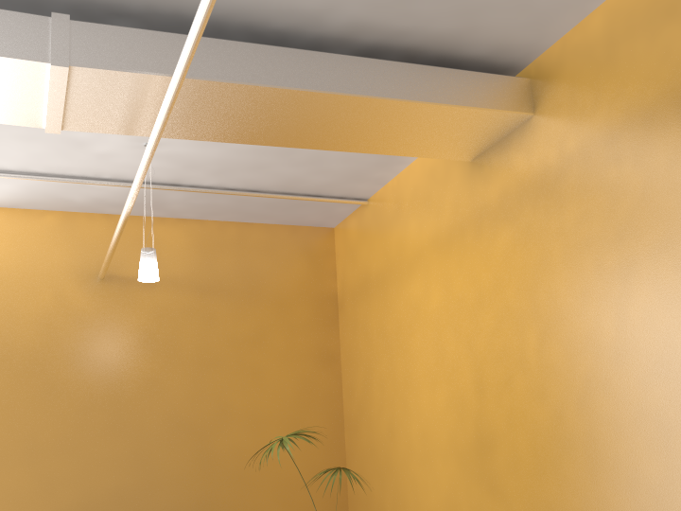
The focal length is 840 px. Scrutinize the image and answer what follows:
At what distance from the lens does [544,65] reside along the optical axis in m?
6.16

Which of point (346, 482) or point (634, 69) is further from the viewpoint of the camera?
point (346, 482)

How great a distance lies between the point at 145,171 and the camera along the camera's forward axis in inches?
241

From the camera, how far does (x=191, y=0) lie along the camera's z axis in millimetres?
5381

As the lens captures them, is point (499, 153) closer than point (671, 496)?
No

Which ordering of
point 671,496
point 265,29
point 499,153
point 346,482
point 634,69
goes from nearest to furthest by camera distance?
point 671,496
point 634,69
point 265,29
point 499,153
point 346,482

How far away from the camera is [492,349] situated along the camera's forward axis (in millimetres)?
6656

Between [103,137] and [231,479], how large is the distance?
12.9ft

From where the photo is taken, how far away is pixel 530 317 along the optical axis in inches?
243

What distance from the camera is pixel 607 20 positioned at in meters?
5.48

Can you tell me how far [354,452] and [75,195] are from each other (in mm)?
4055

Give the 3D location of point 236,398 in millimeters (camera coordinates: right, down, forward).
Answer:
(-1148, 1595, 9358)

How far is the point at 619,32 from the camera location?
536 centimetres

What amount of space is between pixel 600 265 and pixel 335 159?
3.34 metres

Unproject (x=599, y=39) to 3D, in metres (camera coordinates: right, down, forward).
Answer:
(1.72, -1.44, 5.56)

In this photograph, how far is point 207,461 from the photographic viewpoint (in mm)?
9076

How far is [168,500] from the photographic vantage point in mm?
8835

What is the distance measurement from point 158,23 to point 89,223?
415 cm

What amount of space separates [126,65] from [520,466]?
12.9 ft

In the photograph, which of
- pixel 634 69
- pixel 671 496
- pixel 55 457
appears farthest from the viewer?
pixel 55 457

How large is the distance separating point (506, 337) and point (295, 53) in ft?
8.72

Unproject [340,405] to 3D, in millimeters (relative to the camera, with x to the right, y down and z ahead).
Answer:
(-5, 1752, 9750)

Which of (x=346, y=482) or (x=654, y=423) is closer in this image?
(x=654, y=423)
